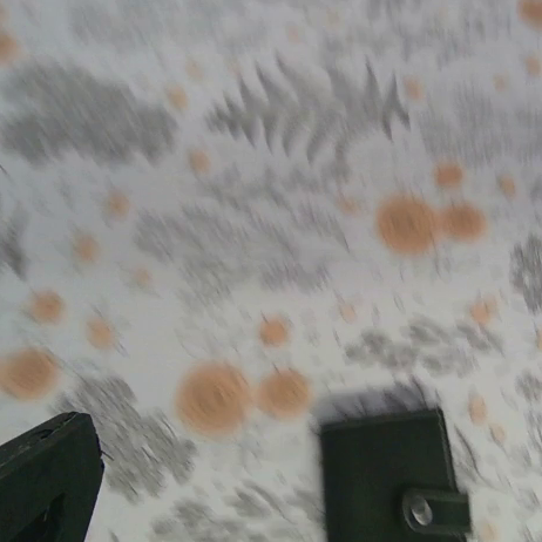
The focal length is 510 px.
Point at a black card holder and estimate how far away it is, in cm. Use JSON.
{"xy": [397, 501], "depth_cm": 26.7}
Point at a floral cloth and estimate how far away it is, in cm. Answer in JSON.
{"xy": [221, 198], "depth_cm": 34.8}
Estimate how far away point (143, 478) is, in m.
0.28
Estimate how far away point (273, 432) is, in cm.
29.3
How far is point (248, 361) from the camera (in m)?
0.31
